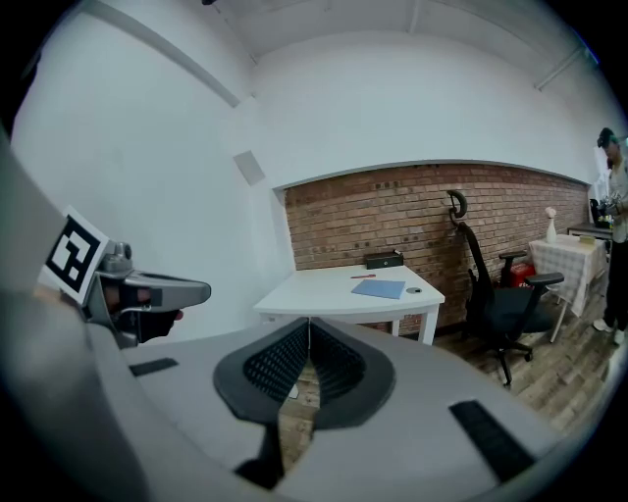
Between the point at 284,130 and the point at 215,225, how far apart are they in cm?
85.4

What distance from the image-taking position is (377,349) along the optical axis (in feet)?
0.201

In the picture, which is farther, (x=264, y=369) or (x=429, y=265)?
(x=429, y=265)

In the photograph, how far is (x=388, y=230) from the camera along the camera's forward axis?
101.2cm

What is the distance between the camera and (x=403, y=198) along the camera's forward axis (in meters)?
0.957

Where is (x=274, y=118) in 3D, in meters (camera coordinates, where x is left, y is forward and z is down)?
(0.306, 0.950, -1.022)

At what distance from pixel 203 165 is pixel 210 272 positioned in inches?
22.22

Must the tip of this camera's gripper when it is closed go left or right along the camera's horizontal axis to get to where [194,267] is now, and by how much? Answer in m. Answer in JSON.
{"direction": "left", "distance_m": 0.519}

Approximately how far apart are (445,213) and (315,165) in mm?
1029

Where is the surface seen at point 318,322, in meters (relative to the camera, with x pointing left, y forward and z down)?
(-0.004, 0.098, 0.054)

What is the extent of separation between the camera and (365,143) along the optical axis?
2.753 ft

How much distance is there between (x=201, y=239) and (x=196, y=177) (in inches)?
12.38

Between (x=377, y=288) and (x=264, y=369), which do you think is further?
(x=377, y=288)

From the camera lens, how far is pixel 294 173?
0.976 meters

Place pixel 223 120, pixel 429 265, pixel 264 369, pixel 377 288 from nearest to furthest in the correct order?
pixel 264 369, pixel 377 288, pixel 223 120, pixel 429 265

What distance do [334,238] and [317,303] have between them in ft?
1.995

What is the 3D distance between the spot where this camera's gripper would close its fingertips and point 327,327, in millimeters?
24

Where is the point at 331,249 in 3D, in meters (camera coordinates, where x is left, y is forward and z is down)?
(-0.142, 1.131, 0.028)

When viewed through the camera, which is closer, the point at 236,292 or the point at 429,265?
the point at 236,292

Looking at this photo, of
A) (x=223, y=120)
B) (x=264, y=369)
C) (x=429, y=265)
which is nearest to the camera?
(x=264, y=369)

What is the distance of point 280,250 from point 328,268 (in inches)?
15.55

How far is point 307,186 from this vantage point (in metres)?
1.120

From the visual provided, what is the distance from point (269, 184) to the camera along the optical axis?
3.268ft

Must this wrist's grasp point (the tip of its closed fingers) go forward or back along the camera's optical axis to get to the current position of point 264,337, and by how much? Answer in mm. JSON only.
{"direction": "back", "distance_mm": 32}

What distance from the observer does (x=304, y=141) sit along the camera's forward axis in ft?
3.047

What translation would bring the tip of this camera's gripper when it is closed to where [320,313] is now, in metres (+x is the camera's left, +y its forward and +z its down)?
(-0.038, 0.453, 0.216)

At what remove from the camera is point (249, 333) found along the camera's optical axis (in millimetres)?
77
